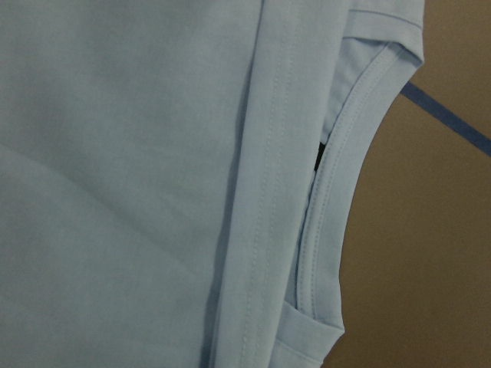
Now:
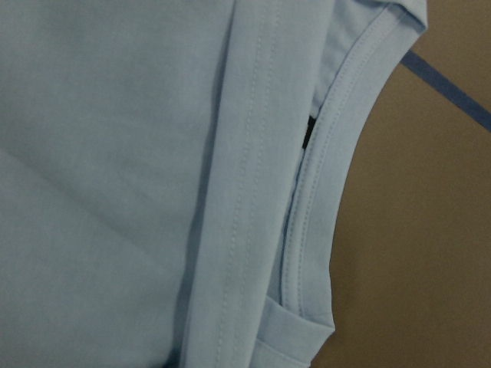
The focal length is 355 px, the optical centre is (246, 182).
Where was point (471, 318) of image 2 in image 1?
[470, 323]
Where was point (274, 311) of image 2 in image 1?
[291, 314]
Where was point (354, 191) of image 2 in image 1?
[360, 207]
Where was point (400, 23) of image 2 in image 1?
[399, 59]
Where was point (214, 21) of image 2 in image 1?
[237, 63]
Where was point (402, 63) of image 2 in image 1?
[402, 93]
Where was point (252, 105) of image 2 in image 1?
[270, 134]
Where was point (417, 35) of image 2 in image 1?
[415, 69]
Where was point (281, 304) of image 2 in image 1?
[296, 308]
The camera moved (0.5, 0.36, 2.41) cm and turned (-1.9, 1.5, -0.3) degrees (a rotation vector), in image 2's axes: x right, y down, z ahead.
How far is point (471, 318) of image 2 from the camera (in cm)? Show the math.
Same point in image 1: (470, 323)
Lens distortion: small
With the camera's turn undone = (470, 323) rotated by (1.9, -1.5, 0.3) degrees = (454, 309)
Disparity in x = 454 - 471 = -17 px
Pixels from centre = 454 - 246 = 208 px
Depth = (focal length × move right - pixels from centre × move ahead) / disparity = (355 × 0.5 - 208 × 2.41) / (-17) = (177.5 - 501.28) / (-17) = -323.78 / (-17) = 19.0 cm
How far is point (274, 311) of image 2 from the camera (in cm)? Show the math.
Same point in image 1: (291, 314)
Lens distortion: small
With the camera's turn undone = (291, 314) rotated by (1.9, -1.5, 0.3) degrees = (280, 301)
Disparity in y = 301 - 311 = -10 px
Pixels from centre = 301 - 182 = 119 px
Depth = (focal length × move down - pixels from centre × move ahead) / disparity = (355 × 0.36 - 119 × 2.41) / (-10) = (127.8 - 286.79) / (-10) = -158.99 / (-10) = 15.9 cm
